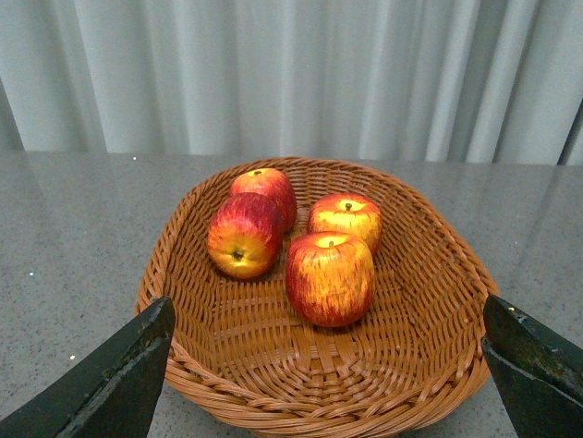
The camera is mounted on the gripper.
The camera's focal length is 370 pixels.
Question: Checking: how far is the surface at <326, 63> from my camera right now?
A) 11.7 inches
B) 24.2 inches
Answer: B)

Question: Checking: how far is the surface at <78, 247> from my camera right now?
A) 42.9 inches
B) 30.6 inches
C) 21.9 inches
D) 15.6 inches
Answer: D)

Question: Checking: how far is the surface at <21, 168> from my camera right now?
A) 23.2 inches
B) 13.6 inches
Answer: A)

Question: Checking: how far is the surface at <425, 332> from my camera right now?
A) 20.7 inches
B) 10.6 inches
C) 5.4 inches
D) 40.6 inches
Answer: B)

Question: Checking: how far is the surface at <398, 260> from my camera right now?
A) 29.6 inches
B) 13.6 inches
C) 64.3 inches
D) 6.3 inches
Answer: B)

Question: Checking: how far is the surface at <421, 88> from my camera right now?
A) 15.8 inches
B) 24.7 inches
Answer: B)

